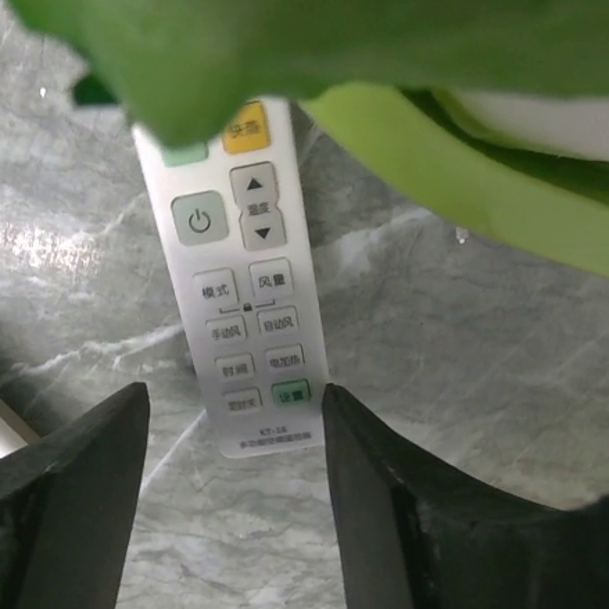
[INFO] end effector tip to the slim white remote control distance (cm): 3
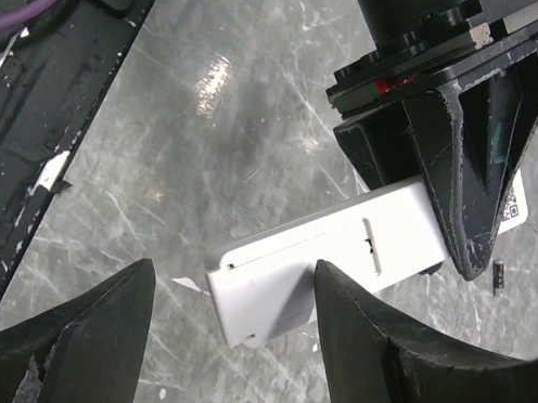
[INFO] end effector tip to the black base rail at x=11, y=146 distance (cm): 21
